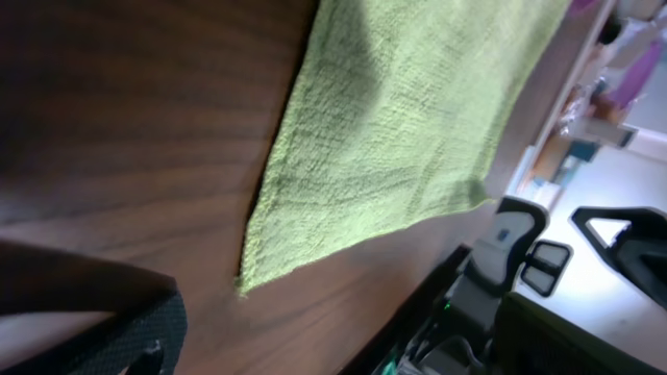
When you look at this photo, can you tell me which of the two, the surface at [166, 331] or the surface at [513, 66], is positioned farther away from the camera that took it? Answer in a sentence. The surface at [513, 66], it's more distant.
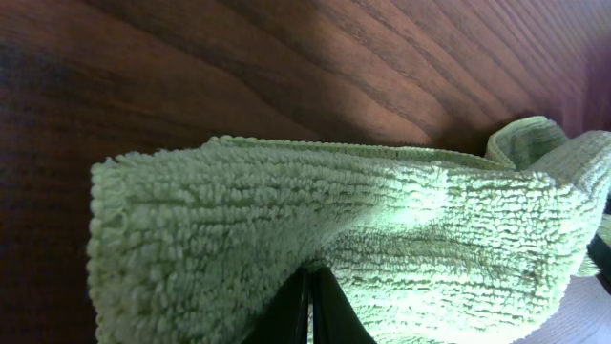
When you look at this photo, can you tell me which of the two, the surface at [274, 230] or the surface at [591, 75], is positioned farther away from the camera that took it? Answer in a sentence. The surface at [591, 75], it's more distant.
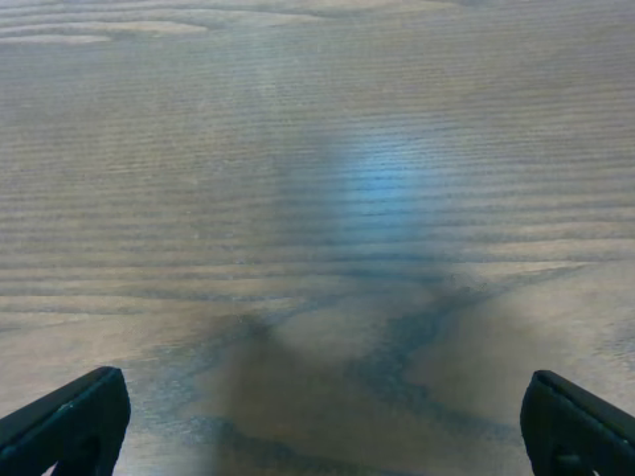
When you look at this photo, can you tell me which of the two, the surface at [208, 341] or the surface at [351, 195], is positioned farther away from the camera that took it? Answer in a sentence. The surface at [351, 195], it's more distant.
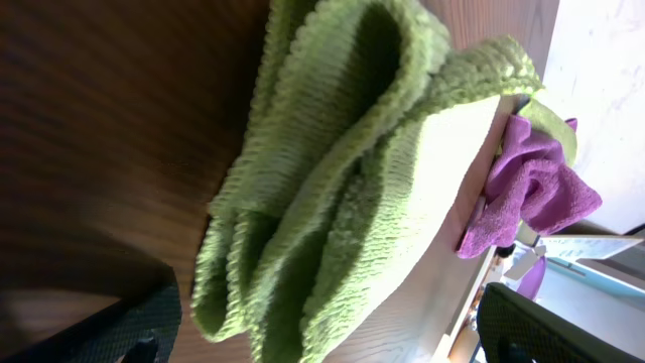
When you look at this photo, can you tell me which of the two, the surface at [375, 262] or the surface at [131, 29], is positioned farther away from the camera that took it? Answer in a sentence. The surface at [375, 262], it's more distant.
